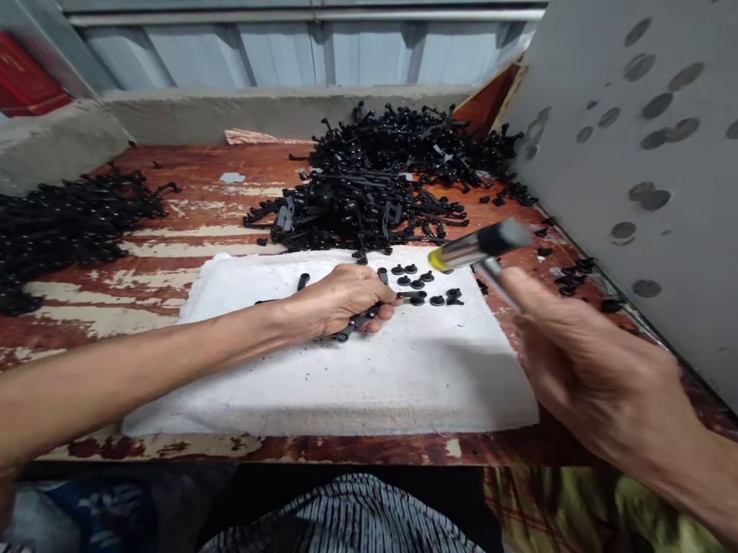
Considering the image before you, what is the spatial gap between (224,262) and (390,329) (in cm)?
24.3

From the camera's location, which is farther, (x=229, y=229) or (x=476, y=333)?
(x=229, y=229)

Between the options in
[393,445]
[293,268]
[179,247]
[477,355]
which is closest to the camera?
[393,445]

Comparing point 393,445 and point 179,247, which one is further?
point 179,247

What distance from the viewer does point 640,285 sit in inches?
11.58

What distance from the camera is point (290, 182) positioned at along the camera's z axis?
48.7 centimetres

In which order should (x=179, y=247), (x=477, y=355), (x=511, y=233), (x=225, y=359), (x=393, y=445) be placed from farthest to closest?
(x=179, y=247) → (x=477, y=355) → (x=393, y=445) → (x=225, y=359) → (x=511, y=233)

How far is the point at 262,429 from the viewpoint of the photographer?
0.628 ft

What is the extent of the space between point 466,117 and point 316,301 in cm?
70.9

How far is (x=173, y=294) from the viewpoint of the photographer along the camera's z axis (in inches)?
11.50

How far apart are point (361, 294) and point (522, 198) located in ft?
1.47

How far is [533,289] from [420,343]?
0.431ft

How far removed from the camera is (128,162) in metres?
0.53

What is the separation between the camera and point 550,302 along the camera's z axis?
0.14 m

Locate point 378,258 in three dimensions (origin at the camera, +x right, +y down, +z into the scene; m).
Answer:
(0.012, -0.030, 0.316)

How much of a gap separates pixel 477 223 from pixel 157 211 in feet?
1.81

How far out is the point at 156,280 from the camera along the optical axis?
12.07 inches

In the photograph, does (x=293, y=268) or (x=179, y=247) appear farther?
(x=179, y=247)

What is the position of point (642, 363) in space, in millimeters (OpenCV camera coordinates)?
(124, 53, 117)

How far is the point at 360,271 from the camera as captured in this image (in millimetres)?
234

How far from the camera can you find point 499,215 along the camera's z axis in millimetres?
425

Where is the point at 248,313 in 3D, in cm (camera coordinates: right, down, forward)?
(-8.2, 3.3, 15.6)

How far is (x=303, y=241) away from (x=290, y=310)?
0.644ft
